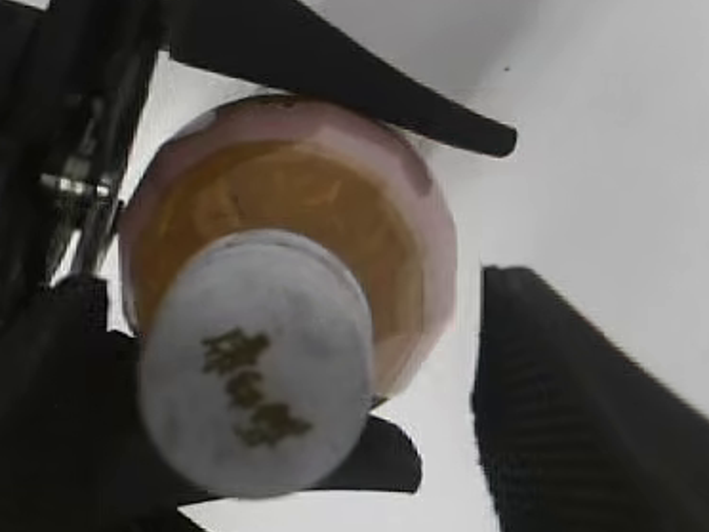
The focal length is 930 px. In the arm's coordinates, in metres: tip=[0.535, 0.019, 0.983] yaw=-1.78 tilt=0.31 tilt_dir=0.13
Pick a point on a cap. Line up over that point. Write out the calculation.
Cap: pixel (256, 370)
Going straight down, the gripper lands at: (294, 340)
Gap right in the image ≈ -0.003 m
Gap up in the image ≈ 0.001 m
Image right, in the arm's axes = (cos(yaw), sin(yaw)) = (cos(-1.78), sin(-1.78)) = (-0.208, -0.978)
Image up, in the arm's axes = (-sin(yaw), cos(yaw)) = (0.978, -0.208)
Move = gap right · image right + gap up · image up = -0.003 · (-0.208, -0.978) + 0.001 · (0.978, -0.208) = (0.002, 0.003) m
Target = tip + move = (0.535, 0.019) + (0.002, 0.003) = (0.537, 0.022) m
Length of the move = √(0.002² + 0.003²) = 0.004 m
Lined up to begin with (within 0.02 m)? 0.004 < 0.02, so yes
